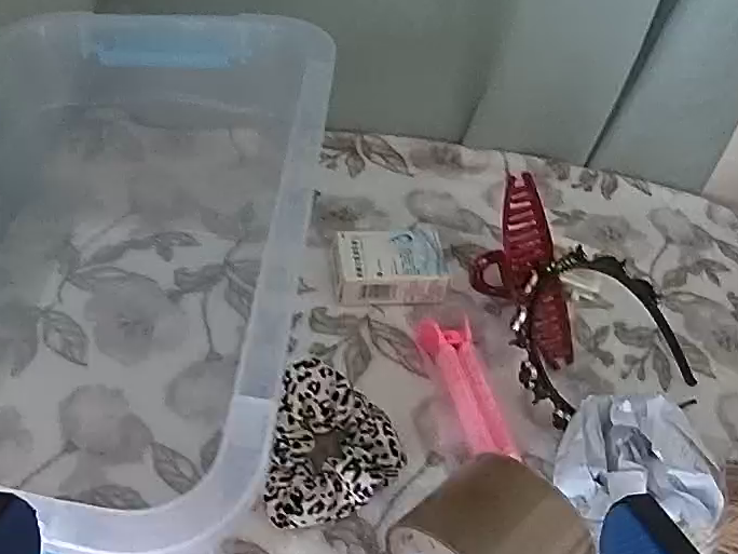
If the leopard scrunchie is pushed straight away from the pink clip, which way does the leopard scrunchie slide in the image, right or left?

left

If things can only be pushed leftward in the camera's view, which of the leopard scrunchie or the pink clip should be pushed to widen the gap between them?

the leopard scrunchie

